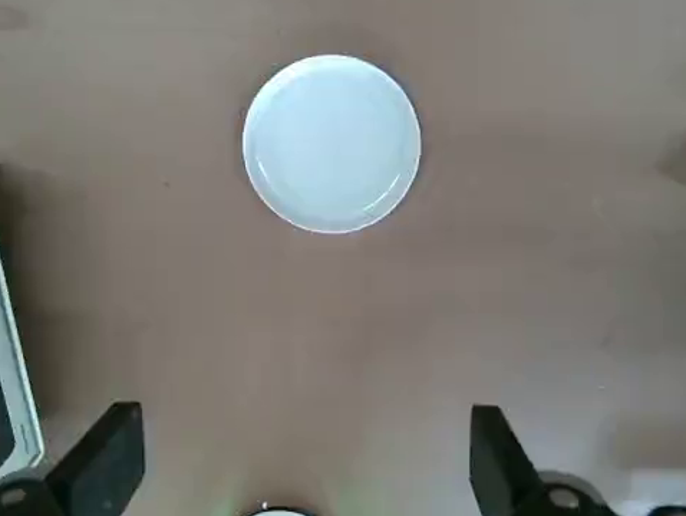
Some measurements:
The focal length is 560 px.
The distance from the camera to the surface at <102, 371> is 679 mm.
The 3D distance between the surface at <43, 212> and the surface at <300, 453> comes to 422 mm.
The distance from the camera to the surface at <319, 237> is 625 mm.
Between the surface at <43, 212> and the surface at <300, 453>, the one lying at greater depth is the surface at <300, 453>.
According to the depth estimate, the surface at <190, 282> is 641 mm from the camera.
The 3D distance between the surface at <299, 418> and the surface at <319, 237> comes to 237 mm.
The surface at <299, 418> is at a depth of 702 mm.
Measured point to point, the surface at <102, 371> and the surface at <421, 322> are 389 mm apart.
